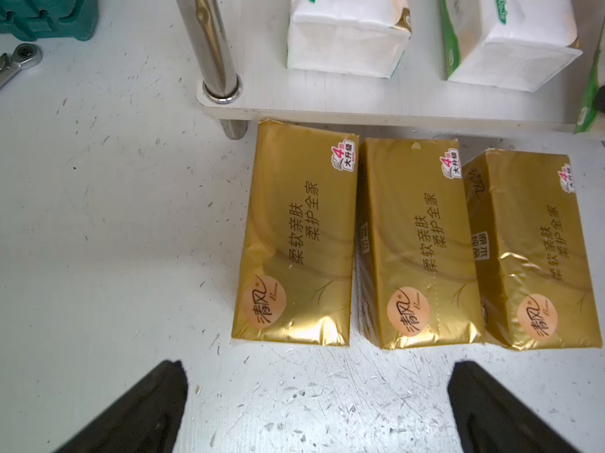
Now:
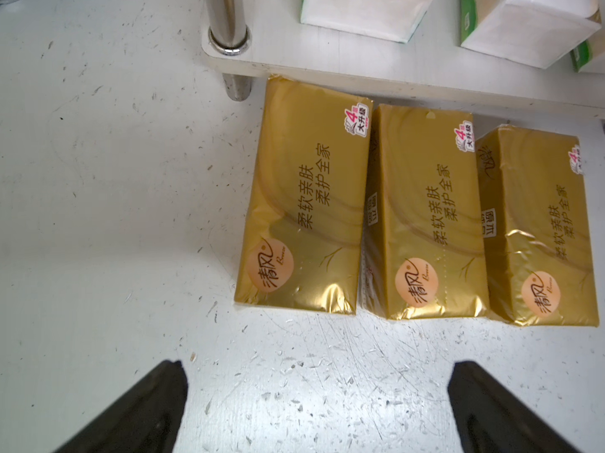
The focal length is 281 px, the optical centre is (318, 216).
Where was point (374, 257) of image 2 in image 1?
[367, 285]
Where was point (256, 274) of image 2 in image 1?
[250, 311]
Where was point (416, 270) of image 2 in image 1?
[407, 299]
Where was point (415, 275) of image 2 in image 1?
[406, 304]
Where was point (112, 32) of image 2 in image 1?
[119, 86]
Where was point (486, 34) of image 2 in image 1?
[471, 68]
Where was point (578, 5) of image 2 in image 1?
[557, 36]
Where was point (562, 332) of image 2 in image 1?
[571, 351]
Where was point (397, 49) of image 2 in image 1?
[381, 84]
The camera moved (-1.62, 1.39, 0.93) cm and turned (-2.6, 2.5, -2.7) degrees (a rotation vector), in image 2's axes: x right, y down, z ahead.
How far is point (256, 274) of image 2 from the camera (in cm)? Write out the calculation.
Match in image 1: (250, 311)
Lens distortion: small
Corrected for the turn = (250, 311) rotated by (2.6, -2.5, 2.7) degrees = (234, 294)
Shift in x = 234 - 256 = -22 px
Pixels from centre = 234 - 318 = -84 px
Depth = (focal length · move right - pixels from centre · move ahead) / shift = (281 · (-1.62) - (-84) · 0.93) / (-22) = (-455.22 - (-78.12)) / (-22) = -377.1 / (-22) = 17.1 cm
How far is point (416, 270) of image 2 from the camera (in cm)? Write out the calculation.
Match in image 1: (407, 299)
Lens distortion: small
Corrected for the turn = (407, 299) rotated by (2.6, -2.5, 2.7) degrees = (389, 288)
Shift in x = 389 - 416 = -27 px
Pixels from centre = 389 - 318 = 71 px
Depth = (focal length · move right - pixels from centre · move ahead) / shift = (281 · (-1.62) - 71 · 0.93) / (-27) = (-455.22 - 66.03) / (-27) = -521.25 / (-27) = 19.3 cm
